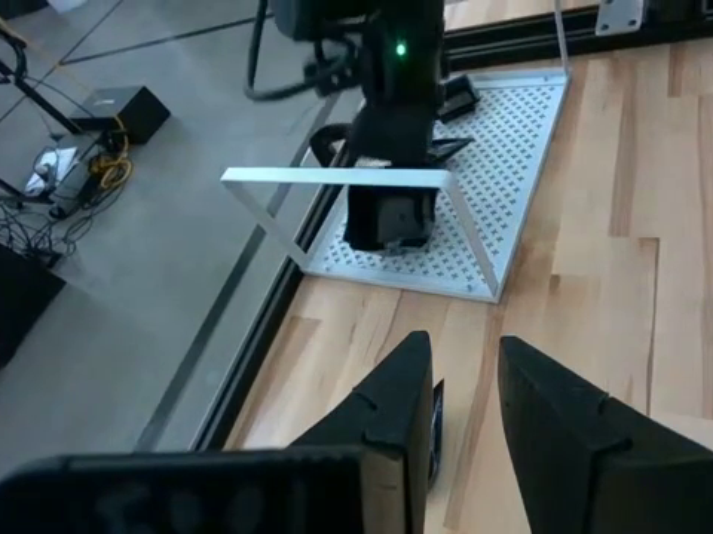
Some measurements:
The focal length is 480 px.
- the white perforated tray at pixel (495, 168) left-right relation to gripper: Right.
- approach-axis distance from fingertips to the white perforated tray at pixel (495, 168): 44 centimetres.
